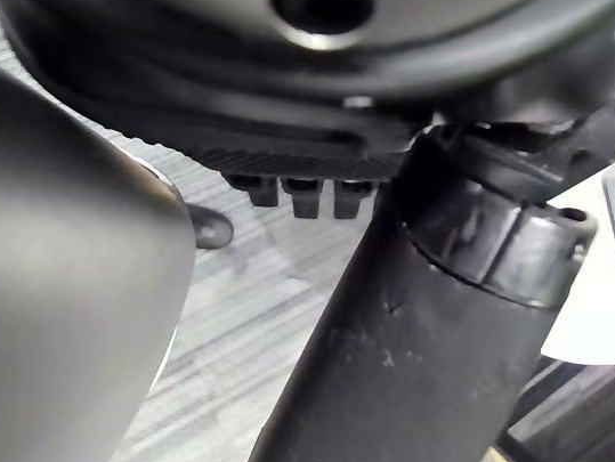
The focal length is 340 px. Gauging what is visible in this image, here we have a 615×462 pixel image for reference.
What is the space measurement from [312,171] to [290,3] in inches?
1.69

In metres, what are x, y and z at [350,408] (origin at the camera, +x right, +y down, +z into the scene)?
(0.009, 0.037, 0.067)

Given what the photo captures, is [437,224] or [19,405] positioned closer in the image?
[437,224]

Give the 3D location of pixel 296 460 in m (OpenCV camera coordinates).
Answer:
(-0.003, 0.051, 0.071)

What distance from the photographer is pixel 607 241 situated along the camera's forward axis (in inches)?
13.61

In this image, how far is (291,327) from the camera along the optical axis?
0.693 m

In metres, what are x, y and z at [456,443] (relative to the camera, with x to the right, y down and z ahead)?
(0.032, 0.046, 0.067)

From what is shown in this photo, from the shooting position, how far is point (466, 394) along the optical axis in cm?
6.5

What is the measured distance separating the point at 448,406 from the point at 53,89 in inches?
3.78

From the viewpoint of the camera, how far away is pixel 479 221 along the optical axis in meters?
0.061

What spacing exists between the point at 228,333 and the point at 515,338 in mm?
664

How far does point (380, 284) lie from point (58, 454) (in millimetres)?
119

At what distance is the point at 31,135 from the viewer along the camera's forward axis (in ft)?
0.321

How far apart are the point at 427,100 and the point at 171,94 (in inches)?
1.47

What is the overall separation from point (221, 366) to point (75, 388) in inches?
24.41

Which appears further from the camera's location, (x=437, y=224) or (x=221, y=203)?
(x=221, y=203)

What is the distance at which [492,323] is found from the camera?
0.207ft

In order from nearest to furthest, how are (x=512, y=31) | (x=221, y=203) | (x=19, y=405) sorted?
(x=512, y=31) → (x=19, y=405) → (x=221, y=203)

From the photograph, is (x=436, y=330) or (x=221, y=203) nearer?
(x=436, y=330)

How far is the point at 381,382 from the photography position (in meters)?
0.066

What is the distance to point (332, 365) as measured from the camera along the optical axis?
69 millimetres

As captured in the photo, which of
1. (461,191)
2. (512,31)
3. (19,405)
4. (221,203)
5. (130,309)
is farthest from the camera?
(221,203)

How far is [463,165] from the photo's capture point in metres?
0.063
